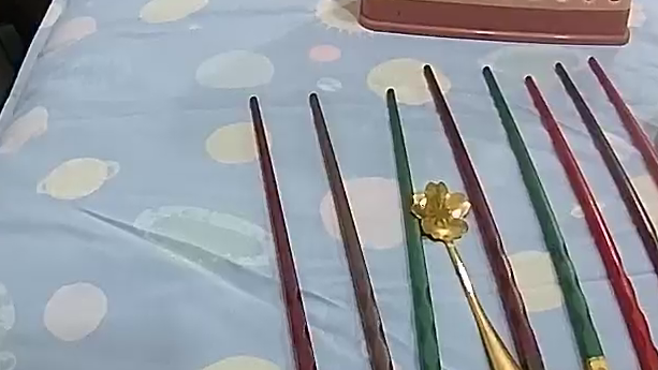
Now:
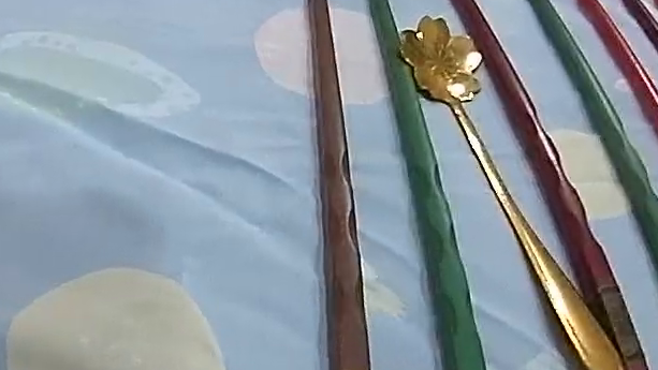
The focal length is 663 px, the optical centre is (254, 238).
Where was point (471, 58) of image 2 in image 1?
[463, 207]
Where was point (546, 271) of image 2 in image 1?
[495, 348]
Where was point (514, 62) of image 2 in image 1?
[492, 207]
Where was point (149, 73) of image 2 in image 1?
[255, 235]
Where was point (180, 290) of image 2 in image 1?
[276, 367]
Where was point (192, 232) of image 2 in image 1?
[282, 334]
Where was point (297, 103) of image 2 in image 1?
[346, 251]
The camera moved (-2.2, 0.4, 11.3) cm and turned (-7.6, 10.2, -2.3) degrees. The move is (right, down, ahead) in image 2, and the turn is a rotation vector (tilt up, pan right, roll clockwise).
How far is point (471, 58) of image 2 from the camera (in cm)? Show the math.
In image 1: (463, 207)
Lens distortion: too large to triangulate
Estimated depth ≈ 18.6 cm
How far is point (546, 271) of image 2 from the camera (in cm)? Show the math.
In image 1: (495, 348)
Lens distortion: too large to triangulate
Estimated depth ≈ 14.9 cm
